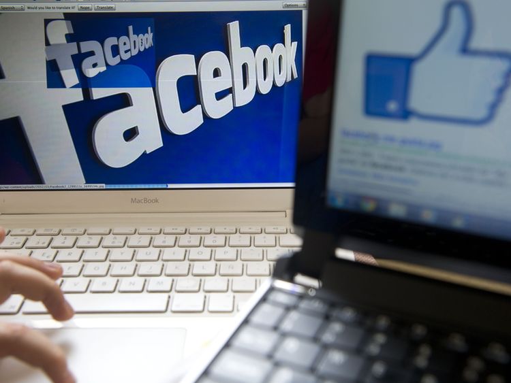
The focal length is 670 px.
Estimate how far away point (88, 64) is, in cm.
48.5
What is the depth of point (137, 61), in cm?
48.5
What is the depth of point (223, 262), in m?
0.47
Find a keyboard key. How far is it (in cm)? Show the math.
Location: (117, 303)
Endpoints: (69, 303), (167, 303)
Span in the image = 167 - 69 = 98 px
Physical span: about 6.3 cm
Depth = focal length * physical span / span in the image = 670 * 6.3 / 98 = 43.1 cm
